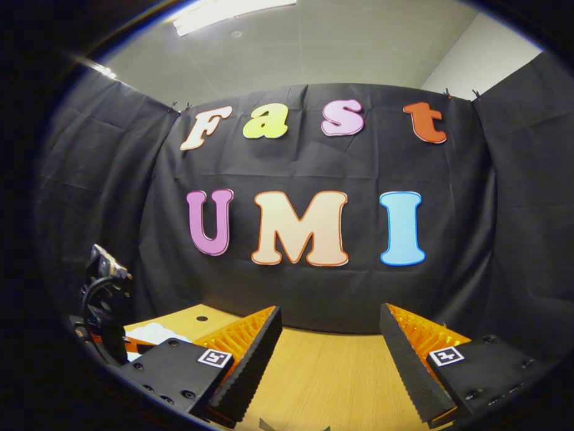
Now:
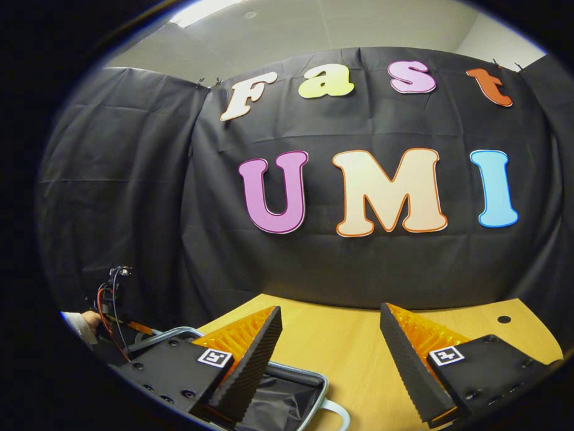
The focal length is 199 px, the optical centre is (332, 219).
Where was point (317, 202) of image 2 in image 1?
[241, 232]
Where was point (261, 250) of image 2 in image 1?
[199, 266]
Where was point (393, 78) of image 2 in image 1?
[325, 120]
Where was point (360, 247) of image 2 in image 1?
[272, 273]
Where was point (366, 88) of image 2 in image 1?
[299, 130]
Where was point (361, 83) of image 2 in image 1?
[295, 125]
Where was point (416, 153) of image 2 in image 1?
[326, 196]
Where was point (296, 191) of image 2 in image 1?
[223, 223]
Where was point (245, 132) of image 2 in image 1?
[195, 164]
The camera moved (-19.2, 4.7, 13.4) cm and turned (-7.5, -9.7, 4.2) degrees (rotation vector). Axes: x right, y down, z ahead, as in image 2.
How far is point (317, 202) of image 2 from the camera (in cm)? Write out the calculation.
Same point in image 1: (241, 232)
Lens distortion: too large to triangulate
Estimated depth ≈ 66.1 cm
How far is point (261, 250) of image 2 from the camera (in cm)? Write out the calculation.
Same point in image 1: (199, 266)
Lens distortion: too large to triangulate
Estimated depth ≈ 70.6 cm
